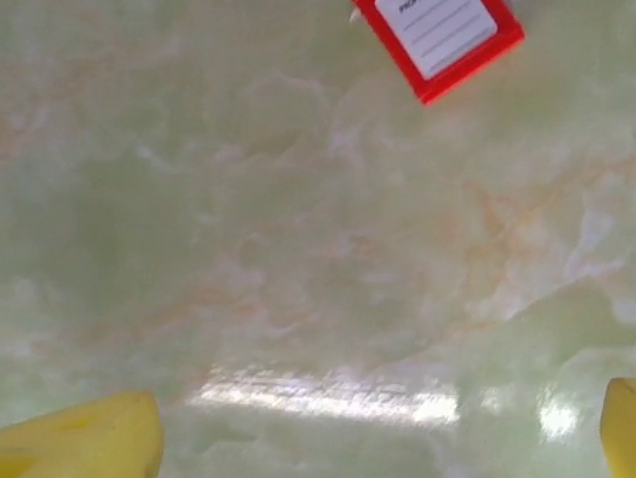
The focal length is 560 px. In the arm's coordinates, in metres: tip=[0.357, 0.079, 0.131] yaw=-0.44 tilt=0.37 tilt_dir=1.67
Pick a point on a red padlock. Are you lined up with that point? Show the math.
Red padlock: at (437, 6)
Spot straight below the gripper: (438, 252)
Error right in the picture ≈ 0.003 m
Error up in the picture ≈ 0.084 m
Picture right, in the arm's axes = (cos(yaw), sin(yaw)) = (cos(-0.44), sin(-0.44)) = (0.905, -0.426)
Picture up, in the arm's axes = (-sin(yaw), cos(yaw)) = (0.426, 0.905)
Move = error right * picture right + error up * picture up = 0.003 * (0.905, -0.426) + 0.084 * (0.426, 0.905) = (0.038, 0.075) m
Target = tip + move = (0.357, 0.079) + (0.038, 0.075) = (0.395, 0.154) m
Length of the move = sqrt(0.038^2 + 0.075^2) = 0.084 m
Lined up (within 0.02 m)? 0.084 >= 0.02, so no
